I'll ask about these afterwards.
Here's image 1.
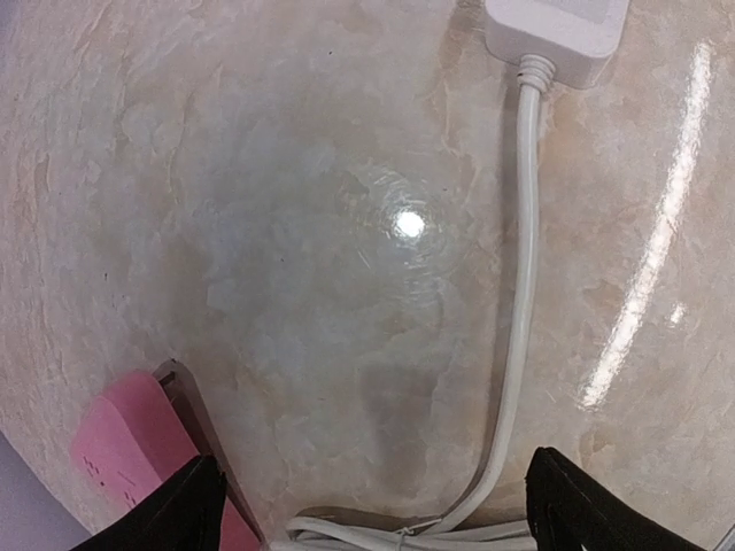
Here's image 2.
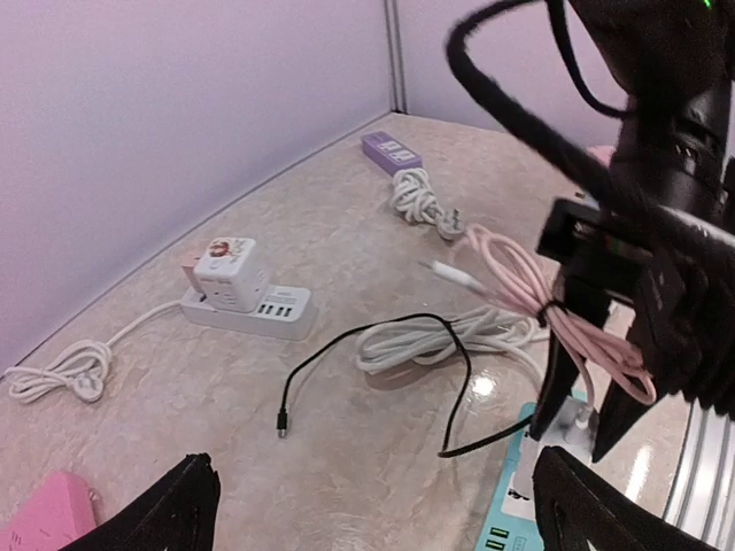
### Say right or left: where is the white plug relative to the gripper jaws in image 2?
left

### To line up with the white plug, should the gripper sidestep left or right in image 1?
right

